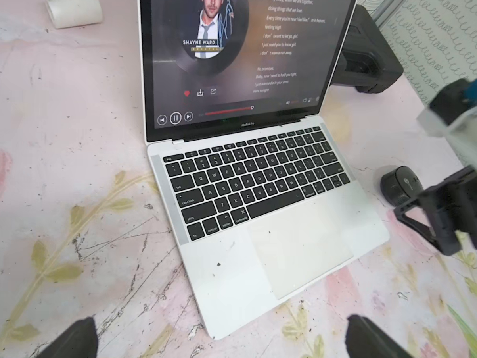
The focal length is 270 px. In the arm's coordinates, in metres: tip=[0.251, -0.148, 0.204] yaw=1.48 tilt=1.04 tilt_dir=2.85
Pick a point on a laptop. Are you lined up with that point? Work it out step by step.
Laptop: at (246, 16)
Spot straight below the gripper: (156, 346)
Offset right in the picture ≈ 0.045 m
Offset up in the picture ≈ 0.295 m
Picture right, in the arm's axes = (cos(yaw), sin(yaw)) = (cos(1.48), sin(1.48)) = (0.091, 0.996)
Picture up, in the arm's axes = (-sin(yaw), cos(yaw)) = (-0.996, 0.091)
Move = offset right · picture right + offset up · picture up = 0.045 · (0.091, 0.996) + 0.295 · (-0.996, 0.091) = (-0.290, 0.072) m
Goal = tip + move = (0.251, -0.148) + (-0.290, 0.072) = (-0.039, -0.076) m
Distance to move = √((-0.290)² + 0.072²) = 0.299 m
Lined up (within 0.02 m)? 0.299 ≥ 0.02, so no
